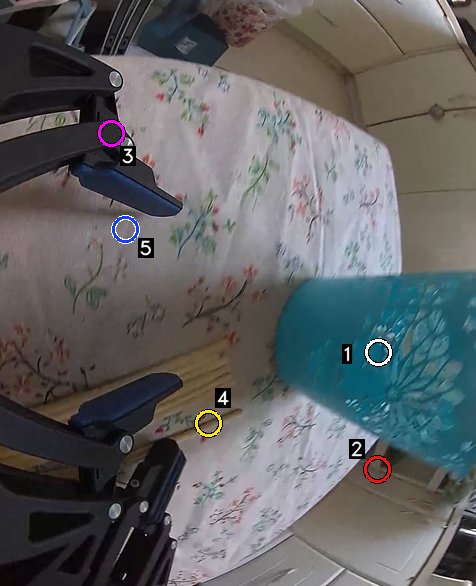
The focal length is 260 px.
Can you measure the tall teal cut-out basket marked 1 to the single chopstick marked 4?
119 mm.
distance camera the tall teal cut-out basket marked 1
117 mm.
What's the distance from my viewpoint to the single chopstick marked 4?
159 mm.
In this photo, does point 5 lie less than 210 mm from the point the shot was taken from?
Yep.
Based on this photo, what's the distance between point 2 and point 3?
1173 mm.
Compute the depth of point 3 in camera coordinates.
62 mm.
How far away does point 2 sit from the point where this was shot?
731 mm.
